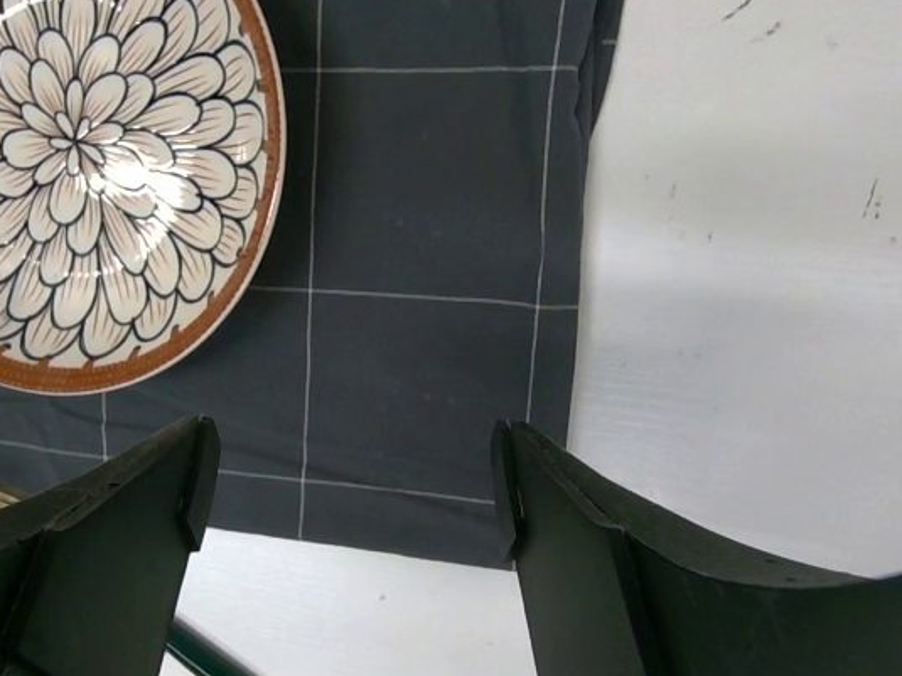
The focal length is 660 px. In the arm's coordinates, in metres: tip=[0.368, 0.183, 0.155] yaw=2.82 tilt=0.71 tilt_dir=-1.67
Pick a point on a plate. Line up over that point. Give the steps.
Plate: at (53, 145)
Going straight down, the gripper lands at: (425, 341)
Gap right in the image ~ -0.160 m
Gap up in the image ~ 0.082 m
Image right, in the arm's axes = (cos(yaw), sin(yaw)) = (cos(2.82), sin(2.82)) = (-0.949, 0.316)
Image up, in the arm's axes = (-sin(yaw), cos(yaw)) = (-0.316, -0.949)
Move = gap right * image right + gap up * image up = -0.160 * (-0.949, 0.316) + 0.082 * (-0.316, -0.949) = (0.126, -0.128) m
New position = tip + move = (0.368, 0.183) + (0.126, -0.128) = (0.494, 0.055) m
Distance to move = sqrt(0.126**2 + (-0.128)**2) = 0.180 m
Lined up to begin with (within 0.02 m)? 0.180 >= 0.02, so no
